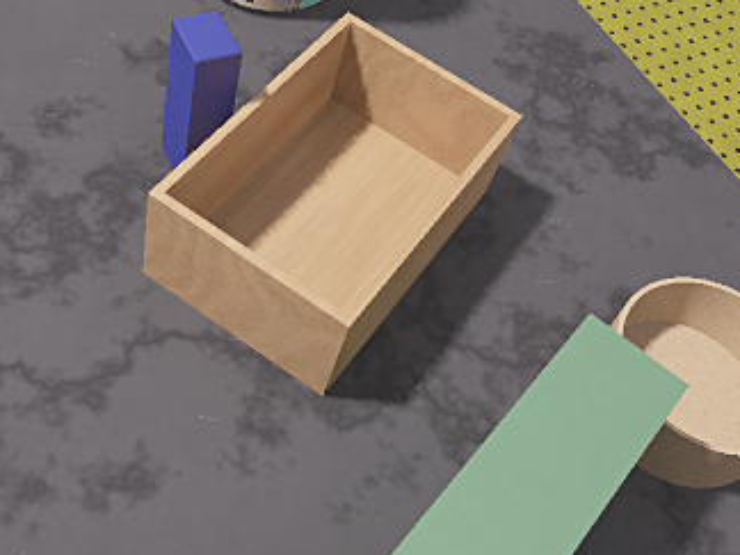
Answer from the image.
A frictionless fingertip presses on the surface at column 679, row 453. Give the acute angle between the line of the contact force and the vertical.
89 degrees
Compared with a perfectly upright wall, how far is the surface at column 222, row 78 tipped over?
0 degrees
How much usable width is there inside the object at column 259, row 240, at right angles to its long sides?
7.7 centimeters
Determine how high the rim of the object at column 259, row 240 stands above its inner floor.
4.4 centimeters
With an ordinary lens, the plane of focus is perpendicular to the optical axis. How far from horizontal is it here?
37 degrees
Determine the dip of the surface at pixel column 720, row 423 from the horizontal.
0 degrees
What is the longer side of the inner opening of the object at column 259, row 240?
12.3 centimeters
